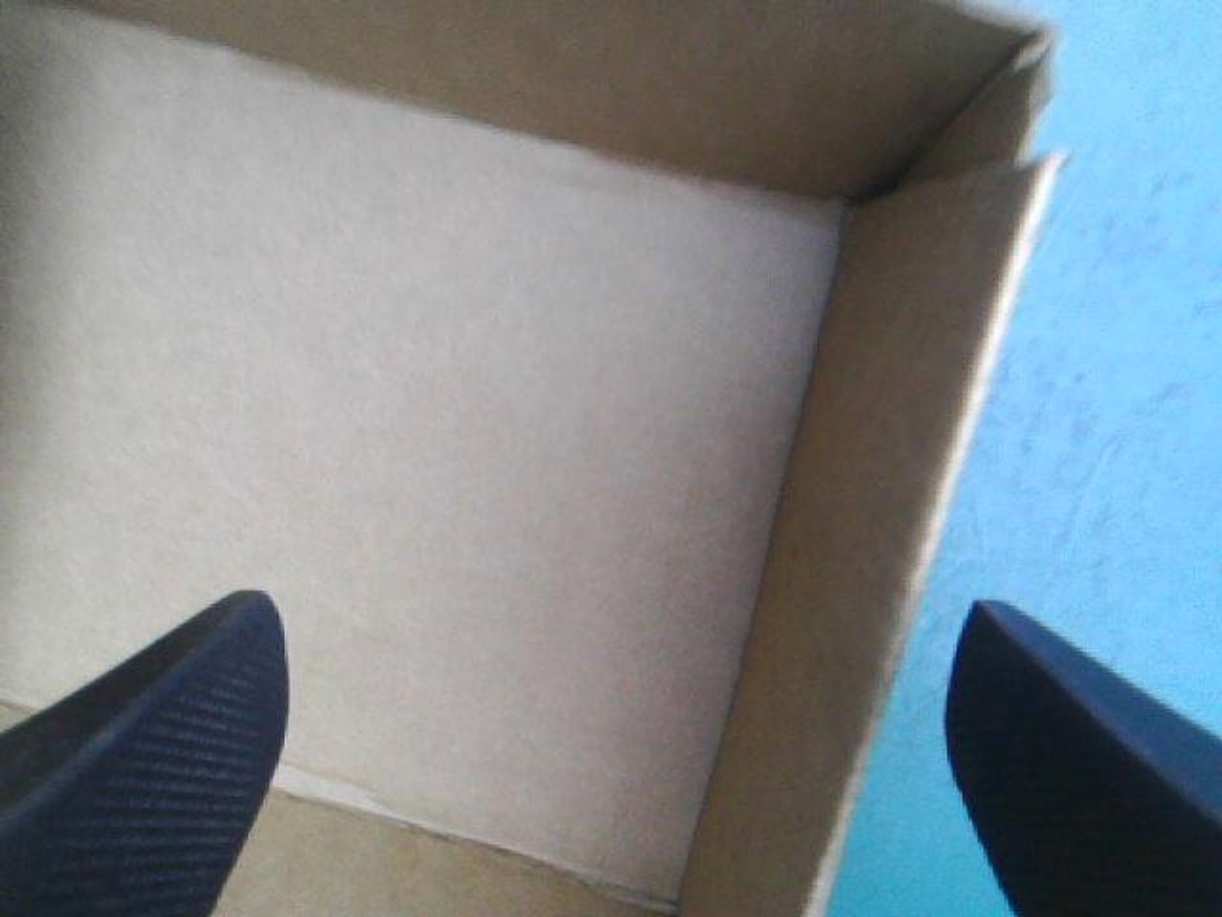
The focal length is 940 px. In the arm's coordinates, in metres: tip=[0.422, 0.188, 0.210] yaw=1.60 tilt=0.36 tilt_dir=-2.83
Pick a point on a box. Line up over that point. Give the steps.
Box: at (218, 325)
Going straight down, the gripper lands at: (661, 532)
Error right in the image ≈ -0.116 m
Error up in the image ≈ 0.051 m
Image right, in the arm's axes = (cos(yaw), sin(yaw)) = (cos(1.60), sin(1.60)) = (-0.029, 1.000)
Image up, in the arm's axes = (-sin(yaw), cos(yaw)) = (-1.000, -0.029)
Move = error right × image right + error up × image up = -0.116 × (-0.029, 1.000) + 0.051 × (-1.000, -0.029) = (-0.048, -0.117) m
Target = tip + move = (0.422, 0.188) + (-0.048, -0.117) = (0.374, 0.071) m
Distance to move = √((-0.048)² + (-0.117)²) = 0.126 m
Lined up before moving (within 0.02 m)? 0.126 ≥ 0.02, so no
